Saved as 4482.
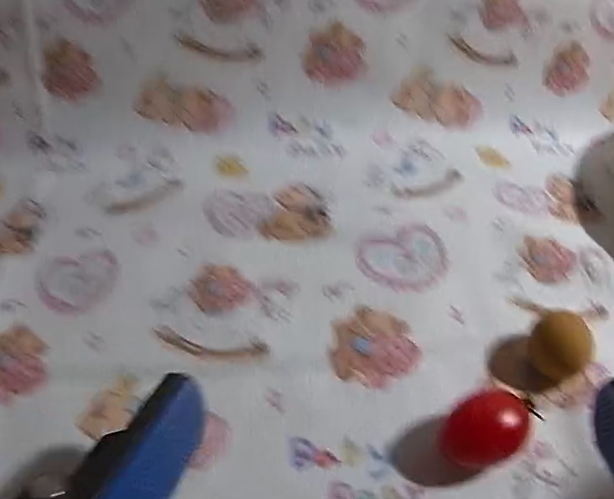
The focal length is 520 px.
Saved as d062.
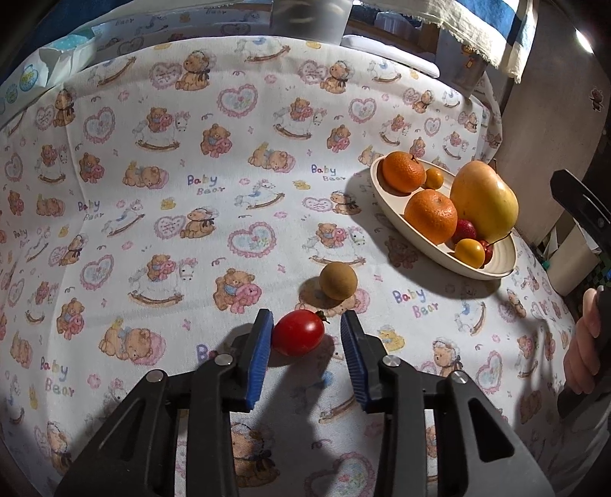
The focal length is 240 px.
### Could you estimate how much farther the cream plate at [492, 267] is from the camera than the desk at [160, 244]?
3.1 cm.

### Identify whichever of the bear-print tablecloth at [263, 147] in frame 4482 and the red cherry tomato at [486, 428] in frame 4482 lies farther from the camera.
The bear-print tablecloth.

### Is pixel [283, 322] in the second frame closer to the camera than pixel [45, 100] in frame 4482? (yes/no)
Yes.

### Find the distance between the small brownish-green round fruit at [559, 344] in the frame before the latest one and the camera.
15.1 cm.

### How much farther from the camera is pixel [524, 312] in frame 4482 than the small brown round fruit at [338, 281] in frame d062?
4.5 cm.

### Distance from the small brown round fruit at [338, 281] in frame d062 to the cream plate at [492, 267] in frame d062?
18.5 cm.

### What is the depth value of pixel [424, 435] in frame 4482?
15.0 cm.

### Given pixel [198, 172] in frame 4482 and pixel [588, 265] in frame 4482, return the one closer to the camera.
Pixel [588, 265] in frame 4482.

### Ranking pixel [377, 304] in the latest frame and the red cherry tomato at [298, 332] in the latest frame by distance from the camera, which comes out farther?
Pixel [377, 304] in the latest frame.

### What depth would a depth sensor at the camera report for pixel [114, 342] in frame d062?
10.2 cm.

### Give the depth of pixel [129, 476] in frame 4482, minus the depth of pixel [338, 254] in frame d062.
-10.0 cm.

